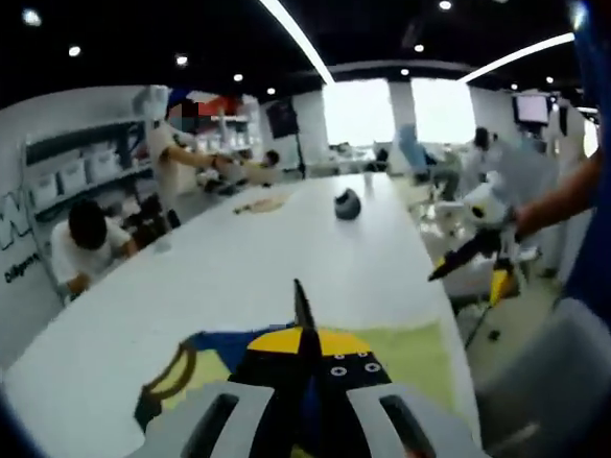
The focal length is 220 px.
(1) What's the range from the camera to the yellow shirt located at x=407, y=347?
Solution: about 28 centimetres
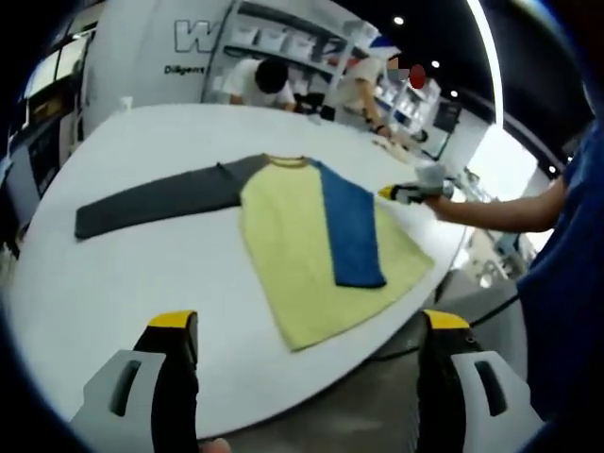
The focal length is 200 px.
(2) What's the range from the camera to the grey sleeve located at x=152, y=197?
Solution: about 27 centimetres
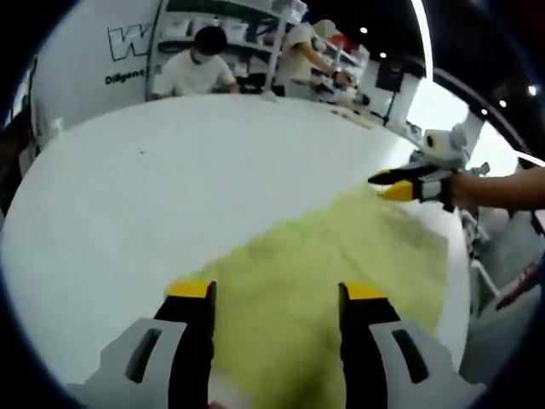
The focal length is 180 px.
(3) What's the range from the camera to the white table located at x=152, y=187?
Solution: about 20 centimetres
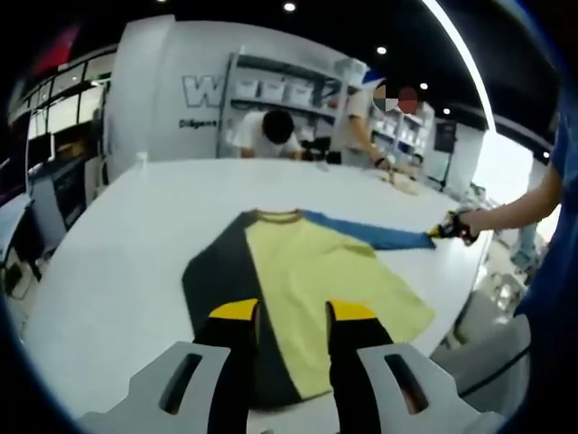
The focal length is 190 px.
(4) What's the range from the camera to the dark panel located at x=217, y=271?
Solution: about 30 centimetres
